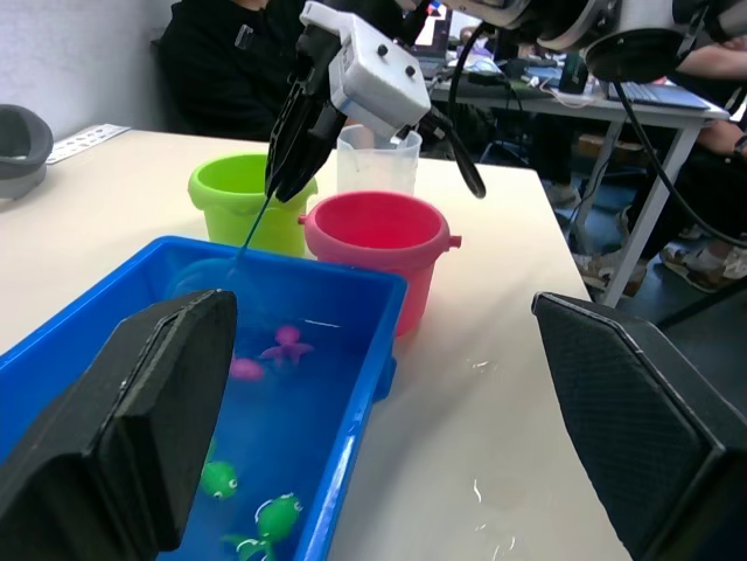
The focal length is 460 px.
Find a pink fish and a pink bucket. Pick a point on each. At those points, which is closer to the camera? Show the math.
Pink fish: pixel (292, 350), depth: about 34.6 cm
Pink bucket: pixel (379, 230), depth: about 42.9 cm
Compare the depths: 34.6 < 42.9
Answer: pink fish
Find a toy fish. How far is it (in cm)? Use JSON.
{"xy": [218, 482], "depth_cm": 24.7}
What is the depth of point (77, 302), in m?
0.287
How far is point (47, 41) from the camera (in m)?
0.756
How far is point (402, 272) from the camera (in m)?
0.336
